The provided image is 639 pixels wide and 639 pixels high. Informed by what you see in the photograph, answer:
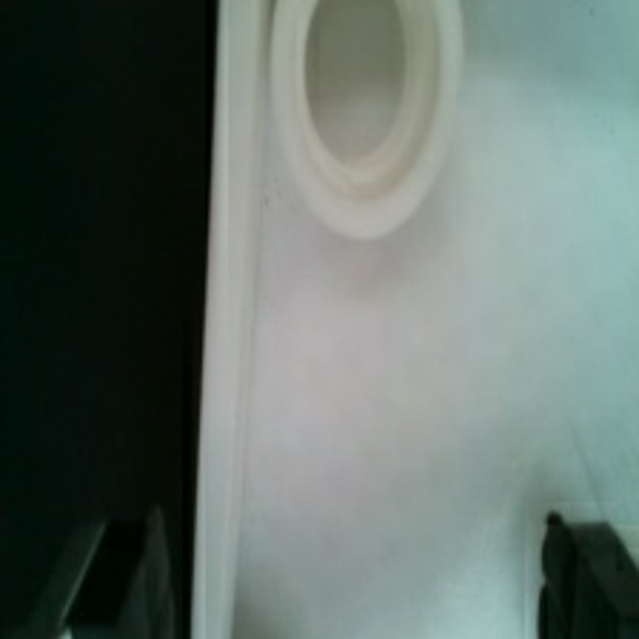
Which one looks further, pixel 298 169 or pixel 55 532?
pixel 55 532

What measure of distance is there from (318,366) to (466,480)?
0.142 ft

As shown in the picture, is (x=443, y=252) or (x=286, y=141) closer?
(x=286, y=141)

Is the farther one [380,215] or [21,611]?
[21,611]

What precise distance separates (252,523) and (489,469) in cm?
6.4

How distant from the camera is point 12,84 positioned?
0.10 m

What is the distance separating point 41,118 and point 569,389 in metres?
0.14

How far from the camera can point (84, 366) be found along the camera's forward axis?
0.383 ft

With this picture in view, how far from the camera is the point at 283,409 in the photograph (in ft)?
0.38

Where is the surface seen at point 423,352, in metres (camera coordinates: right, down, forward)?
(0.025, 0.005, 0.114)

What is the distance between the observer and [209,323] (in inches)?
3.46

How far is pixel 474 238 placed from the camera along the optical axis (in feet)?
0.36

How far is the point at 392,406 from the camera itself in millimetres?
116

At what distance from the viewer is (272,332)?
11.3 centimetres

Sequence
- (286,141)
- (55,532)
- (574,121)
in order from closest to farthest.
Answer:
(286,141)
(574,121)
(55,532)

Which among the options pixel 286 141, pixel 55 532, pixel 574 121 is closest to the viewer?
pixel 286 141

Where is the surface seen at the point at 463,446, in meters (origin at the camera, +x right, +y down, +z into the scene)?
(0.036, 0.019, 0.118)

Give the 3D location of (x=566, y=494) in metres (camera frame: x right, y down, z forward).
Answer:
(0.064, 0.027, 0.120)

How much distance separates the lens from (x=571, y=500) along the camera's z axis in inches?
4.75

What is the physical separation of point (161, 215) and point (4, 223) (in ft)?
0.13

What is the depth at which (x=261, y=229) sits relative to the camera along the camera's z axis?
10.9cm

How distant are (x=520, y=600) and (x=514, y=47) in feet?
0.27

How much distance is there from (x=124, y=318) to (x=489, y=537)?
101mm
